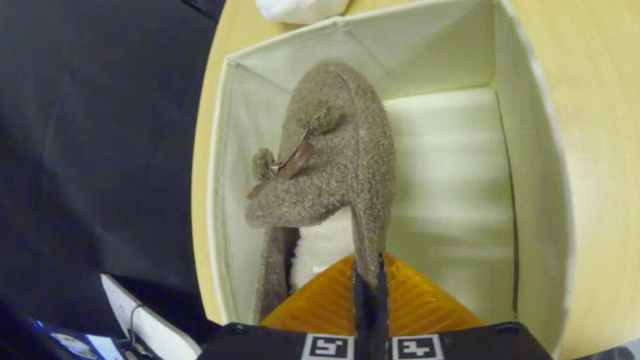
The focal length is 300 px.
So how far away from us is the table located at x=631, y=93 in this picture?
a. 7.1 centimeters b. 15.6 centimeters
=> b.
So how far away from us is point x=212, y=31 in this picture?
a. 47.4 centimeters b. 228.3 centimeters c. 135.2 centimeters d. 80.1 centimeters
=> d.
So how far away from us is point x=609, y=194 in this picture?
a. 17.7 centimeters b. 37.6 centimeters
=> a.
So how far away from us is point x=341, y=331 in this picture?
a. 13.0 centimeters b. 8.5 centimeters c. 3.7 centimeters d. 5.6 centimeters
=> b.
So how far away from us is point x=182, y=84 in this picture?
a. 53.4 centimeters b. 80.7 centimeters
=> b.
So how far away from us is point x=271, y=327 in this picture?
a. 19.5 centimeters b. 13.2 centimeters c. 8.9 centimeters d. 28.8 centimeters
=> c.
